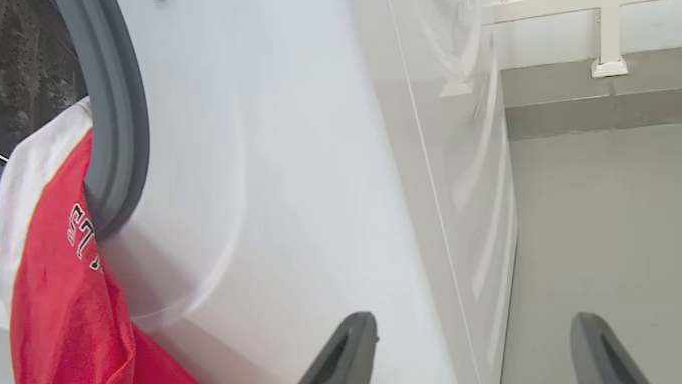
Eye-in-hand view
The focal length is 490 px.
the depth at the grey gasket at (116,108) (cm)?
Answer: The camera is separated from the grey gasket at (116,108) by 30.8 centimetres.
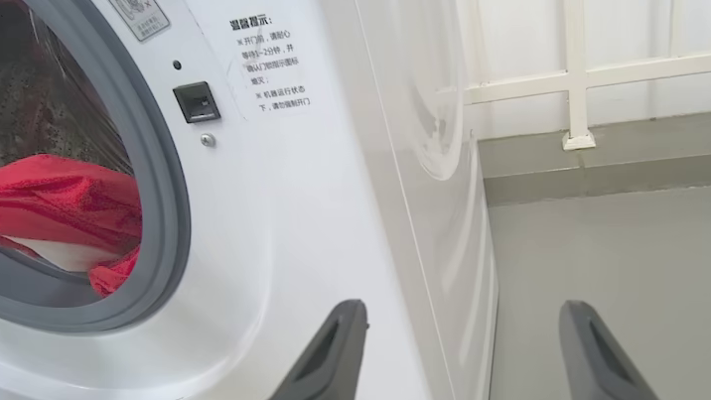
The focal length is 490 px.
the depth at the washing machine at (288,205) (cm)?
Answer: The camera is separated from the washing machine at (288,205) by 30.5 centimetres.
